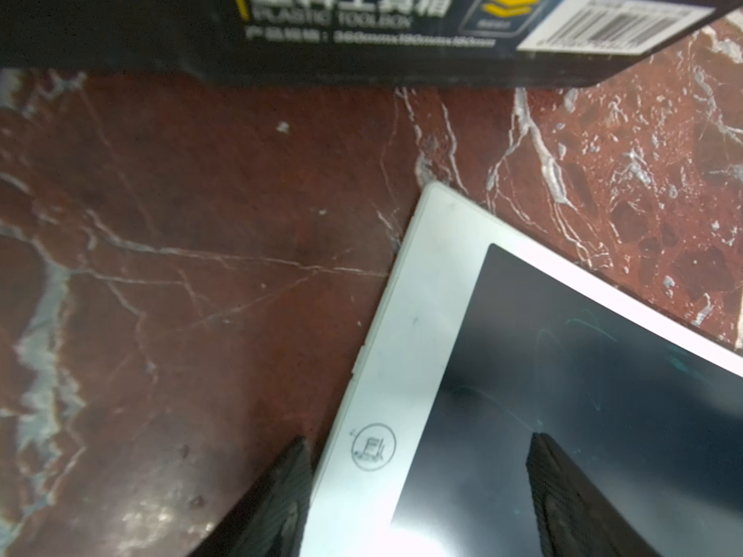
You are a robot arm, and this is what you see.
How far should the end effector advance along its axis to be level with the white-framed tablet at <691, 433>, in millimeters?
36

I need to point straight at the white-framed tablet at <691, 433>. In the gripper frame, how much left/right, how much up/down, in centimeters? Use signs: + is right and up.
(12.1, -4.2)

